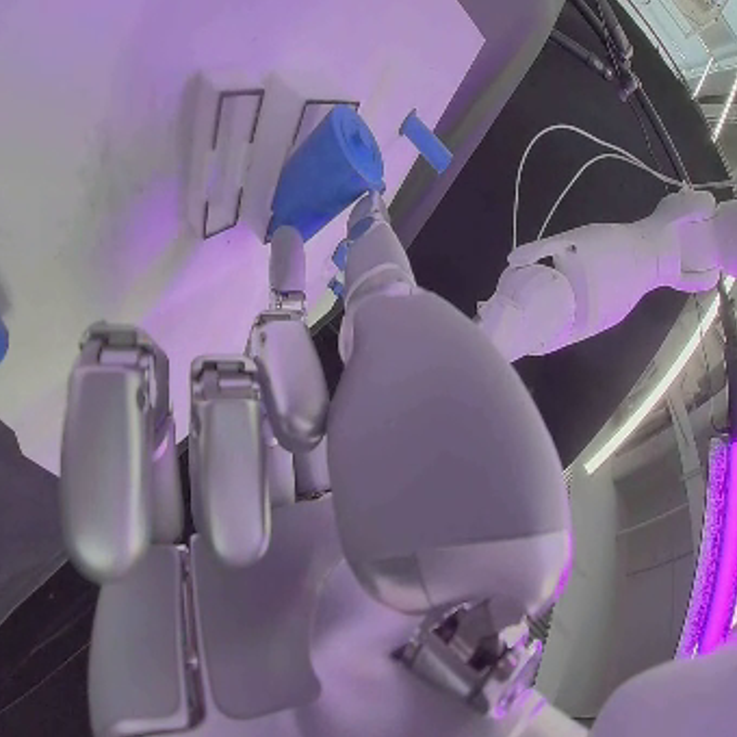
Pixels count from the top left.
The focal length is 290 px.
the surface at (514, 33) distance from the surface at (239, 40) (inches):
15.4
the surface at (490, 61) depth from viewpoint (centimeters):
26.2
